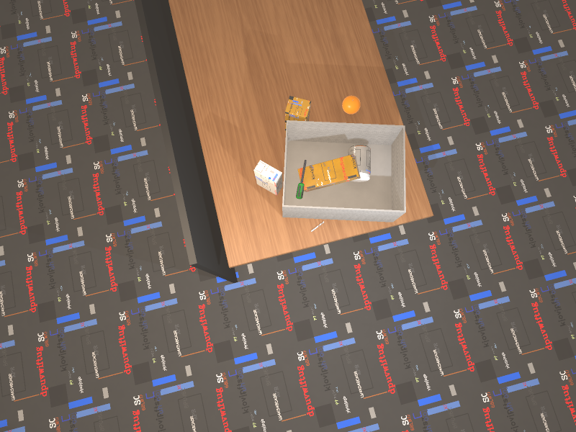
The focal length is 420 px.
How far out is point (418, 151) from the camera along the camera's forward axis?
7.298ft

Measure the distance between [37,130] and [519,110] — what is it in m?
2.581

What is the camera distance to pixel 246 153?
5.180 ft

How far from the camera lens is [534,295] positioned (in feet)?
6.804

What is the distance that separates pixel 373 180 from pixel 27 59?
2.049 meters

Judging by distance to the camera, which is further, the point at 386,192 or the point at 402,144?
the point at 386,192

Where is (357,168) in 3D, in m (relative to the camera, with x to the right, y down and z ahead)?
(0.237, -0.163, 1.438)

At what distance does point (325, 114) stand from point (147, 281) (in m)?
1.191

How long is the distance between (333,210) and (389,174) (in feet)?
1.042

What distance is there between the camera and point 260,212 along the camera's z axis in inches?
60.34

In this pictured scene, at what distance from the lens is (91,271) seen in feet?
6.848

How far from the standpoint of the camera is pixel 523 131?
7.384 feet

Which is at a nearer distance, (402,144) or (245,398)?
(402,144)

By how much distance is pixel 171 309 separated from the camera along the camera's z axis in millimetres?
2051

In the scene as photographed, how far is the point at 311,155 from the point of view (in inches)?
62.01

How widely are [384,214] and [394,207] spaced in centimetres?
10.2

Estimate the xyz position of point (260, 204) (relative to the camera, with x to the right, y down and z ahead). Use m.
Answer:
(-0.101, -0.041, 1.538)

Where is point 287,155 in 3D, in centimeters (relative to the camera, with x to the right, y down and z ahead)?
(-0.1, -22.7, 157.5)

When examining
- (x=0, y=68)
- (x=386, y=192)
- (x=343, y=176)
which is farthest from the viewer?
(x=0, y=68)

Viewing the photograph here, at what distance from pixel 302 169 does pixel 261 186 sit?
17.9 centimetres

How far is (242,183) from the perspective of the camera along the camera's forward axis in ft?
5.100

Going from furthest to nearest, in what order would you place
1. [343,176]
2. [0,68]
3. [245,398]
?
[0,68], [245,398], [343,176]

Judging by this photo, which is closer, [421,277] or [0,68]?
[421,277]
